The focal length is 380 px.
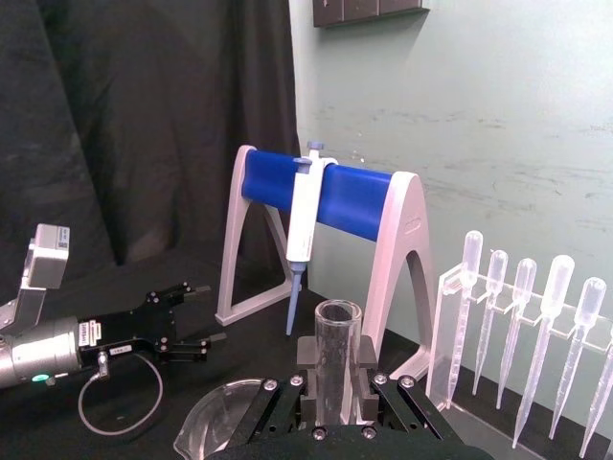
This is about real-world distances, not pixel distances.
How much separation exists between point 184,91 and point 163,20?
0.453 ft

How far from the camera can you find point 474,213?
2.446 feet

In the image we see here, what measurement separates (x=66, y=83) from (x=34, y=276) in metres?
0.522

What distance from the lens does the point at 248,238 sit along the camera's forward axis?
1062mm

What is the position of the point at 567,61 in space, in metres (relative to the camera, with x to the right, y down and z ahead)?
(0.397, -0.256, 0.567)

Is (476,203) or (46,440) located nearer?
(46,440)

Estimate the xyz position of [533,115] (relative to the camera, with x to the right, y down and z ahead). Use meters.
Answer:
(0.378, -0.191, 0.620)

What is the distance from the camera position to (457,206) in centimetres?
76.8

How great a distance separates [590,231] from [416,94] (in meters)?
0.397

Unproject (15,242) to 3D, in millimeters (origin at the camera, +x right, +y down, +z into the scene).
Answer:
(-537, 23, 691)

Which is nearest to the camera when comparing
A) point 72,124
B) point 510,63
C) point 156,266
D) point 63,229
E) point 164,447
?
point 63,229

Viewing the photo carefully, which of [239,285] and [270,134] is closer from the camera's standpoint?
[239,285]

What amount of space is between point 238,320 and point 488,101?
0.580 meters

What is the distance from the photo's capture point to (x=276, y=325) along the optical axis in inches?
24.54

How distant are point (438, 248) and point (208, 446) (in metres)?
0.653

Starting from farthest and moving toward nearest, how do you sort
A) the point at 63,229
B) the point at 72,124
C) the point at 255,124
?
the point at 255,124, the point at 72,124, the point at 63,229

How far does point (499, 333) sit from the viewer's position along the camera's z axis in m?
0.789

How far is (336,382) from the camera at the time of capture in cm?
14.6

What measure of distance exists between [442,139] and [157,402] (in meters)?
0.665

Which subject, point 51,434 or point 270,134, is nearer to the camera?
point 51,434

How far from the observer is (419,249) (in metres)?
0.403

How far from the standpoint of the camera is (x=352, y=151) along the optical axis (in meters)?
0.923

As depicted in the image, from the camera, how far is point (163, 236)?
0.894 metres
